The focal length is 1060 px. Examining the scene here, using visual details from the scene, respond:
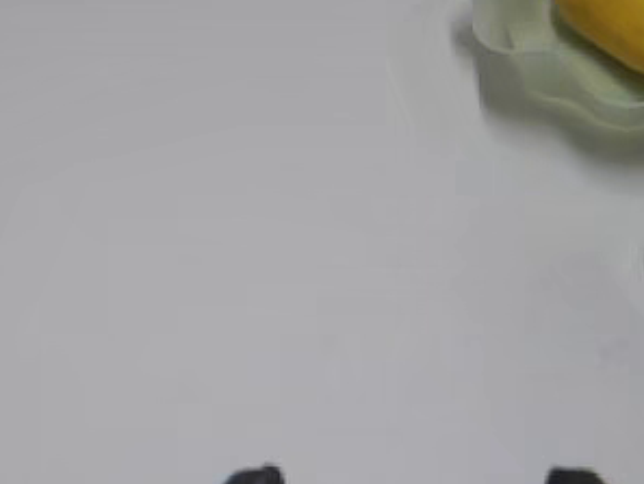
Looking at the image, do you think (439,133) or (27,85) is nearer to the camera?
(439,133)

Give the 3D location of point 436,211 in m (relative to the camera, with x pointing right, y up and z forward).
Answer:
(0.055, 0.014, 0.503)

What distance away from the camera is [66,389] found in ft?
1.45

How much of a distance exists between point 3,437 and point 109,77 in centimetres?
23.7

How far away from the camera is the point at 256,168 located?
0.53m

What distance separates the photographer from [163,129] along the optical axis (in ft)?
1.84

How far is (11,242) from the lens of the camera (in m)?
0.51

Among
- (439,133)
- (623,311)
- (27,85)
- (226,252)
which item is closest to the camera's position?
(623,311)

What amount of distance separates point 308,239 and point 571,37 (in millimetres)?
207

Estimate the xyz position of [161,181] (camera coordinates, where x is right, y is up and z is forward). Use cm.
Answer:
(-7.9, 3.0, 53.2)

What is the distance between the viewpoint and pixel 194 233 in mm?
503

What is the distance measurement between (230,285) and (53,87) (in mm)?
185

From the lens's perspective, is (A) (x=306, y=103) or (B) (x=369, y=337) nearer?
(B) (x=369, y=337)

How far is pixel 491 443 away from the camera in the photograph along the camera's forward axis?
1.341ft

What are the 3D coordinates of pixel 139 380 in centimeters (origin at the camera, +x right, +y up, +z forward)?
(-7.5, -5.7, 44.3)

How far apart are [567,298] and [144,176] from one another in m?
0.22

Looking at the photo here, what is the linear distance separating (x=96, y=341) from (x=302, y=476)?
11.4cm

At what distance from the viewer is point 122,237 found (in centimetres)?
50.5

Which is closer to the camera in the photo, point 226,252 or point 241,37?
point 226,252

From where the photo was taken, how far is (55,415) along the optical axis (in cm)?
43.4

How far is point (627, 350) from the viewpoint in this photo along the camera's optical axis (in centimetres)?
43.7

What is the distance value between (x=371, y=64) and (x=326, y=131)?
0.06 m

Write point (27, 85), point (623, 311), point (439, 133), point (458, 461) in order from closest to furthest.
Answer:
point (458, 461) → point (623, 311) → point (439, 133) → point (27, 85)
